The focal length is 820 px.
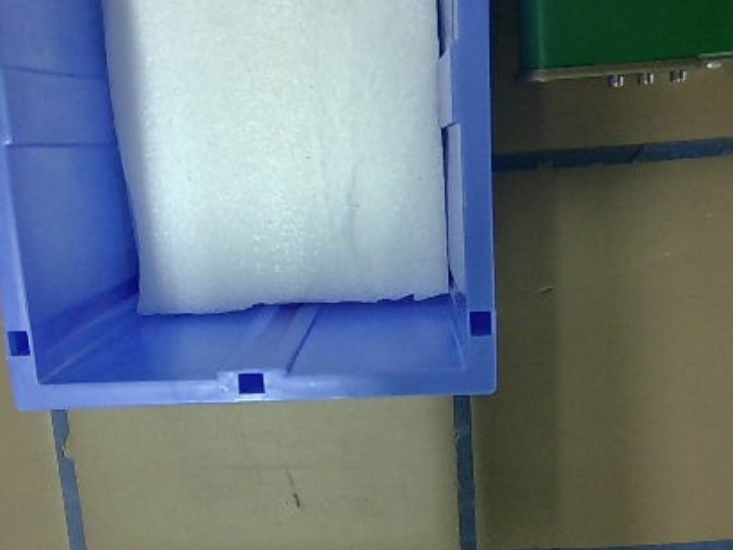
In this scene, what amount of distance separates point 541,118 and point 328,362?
0.19 meters

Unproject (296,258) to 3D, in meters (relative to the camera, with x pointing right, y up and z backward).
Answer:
(-0.036, 0.008, -0.429)

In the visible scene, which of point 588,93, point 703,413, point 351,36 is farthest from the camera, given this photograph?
point 703,413

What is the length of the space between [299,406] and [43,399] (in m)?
0.17

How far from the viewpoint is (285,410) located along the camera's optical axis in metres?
0.48

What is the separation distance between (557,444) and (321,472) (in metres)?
0.14

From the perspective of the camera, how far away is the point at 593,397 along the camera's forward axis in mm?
472

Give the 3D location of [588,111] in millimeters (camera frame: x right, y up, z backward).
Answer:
(119, 88, -444)

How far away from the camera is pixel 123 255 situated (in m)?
0.43

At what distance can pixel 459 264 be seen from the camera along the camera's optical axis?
1.154ft

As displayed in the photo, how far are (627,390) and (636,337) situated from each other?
3.2 cm

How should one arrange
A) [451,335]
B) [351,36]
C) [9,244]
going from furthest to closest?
[351,36] > [451,335] > [9,244]

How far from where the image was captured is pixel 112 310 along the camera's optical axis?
0.41m

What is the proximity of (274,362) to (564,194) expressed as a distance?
0.20 m

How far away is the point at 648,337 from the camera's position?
46.4 cm

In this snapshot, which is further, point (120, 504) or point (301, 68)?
point (120, 504)

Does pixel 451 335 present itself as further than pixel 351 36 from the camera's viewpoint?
No

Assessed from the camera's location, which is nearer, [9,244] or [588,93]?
[9,244]

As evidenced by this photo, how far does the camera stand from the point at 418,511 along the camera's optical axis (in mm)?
488

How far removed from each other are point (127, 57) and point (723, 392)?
1.217ft

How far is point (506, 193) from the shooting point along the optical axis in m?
0.45

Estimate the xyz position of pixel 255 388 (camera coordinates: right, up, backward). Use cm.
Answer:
(-4.5, -4.7, -33.7)

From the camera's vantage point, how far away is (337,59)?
411 millimetres
